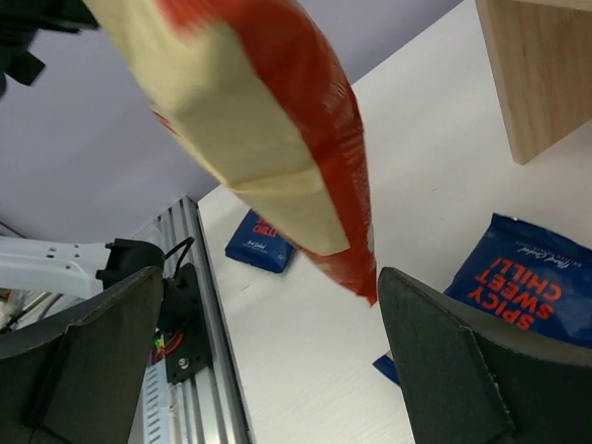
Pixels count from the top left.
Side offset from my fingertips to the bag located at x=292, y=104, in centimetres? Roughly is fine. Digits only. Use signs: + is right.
+1
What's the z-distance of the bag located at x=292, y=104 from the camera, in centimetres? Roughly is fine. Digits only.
14
